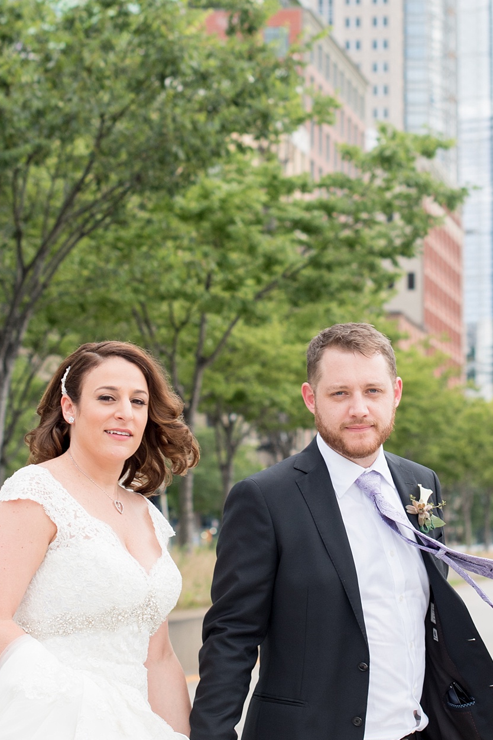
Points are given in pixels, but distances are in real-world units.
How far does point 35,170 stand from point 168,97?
2925 millimetres

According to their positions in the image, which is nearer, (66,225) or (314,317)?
(66,225)

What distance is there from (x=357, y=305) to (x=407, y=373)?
921 inches

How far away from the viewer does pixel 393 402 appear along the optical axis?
12.6 ft

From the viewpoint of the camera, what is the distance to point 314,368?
3847 millimetres

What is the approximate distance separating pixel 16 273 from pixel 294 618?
15436 millimetres

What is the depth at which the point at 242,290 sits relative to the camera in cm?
2173

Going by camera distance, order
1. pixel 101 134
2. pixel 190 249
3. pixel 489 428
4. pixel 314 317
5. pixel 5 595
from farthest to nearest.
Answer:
1. pixel 489 428
2. pixel 314 317
3. pixel 190 249
4. pixel 101 134
5. pixel 5 595

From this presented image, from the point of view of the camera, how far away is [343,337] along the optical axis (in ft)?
12.5

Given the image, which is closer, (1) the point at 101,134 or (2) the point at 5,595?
(2) the point at 5,595

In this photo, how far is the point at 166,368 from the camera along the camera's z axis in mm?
25806

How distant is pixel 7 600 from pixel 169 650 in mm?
608

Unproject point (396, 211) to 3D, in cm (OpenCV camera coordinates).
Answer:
(215, -227, 2165)

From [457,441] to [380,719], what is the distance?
54.6 metres

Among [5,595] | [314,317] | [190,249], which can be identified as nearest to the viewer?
[5,595]

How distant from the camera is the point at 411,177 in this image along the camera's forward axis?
21.5 metres

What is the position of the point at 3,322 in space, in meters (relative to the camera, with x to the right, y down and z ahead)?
(-3.01, -0.59, 19.02)

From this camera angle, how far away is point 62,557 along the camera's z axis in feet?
11.8

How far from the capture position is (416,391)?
4711 centimetres

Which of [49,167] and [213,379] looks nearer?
[49,167]

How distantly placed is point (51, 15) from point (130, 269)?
173 inches

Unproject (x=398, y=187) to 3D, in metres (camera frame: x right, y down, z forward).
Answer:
(2.27, -2.71, 22.60)

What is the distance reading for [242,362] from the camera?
29.7m
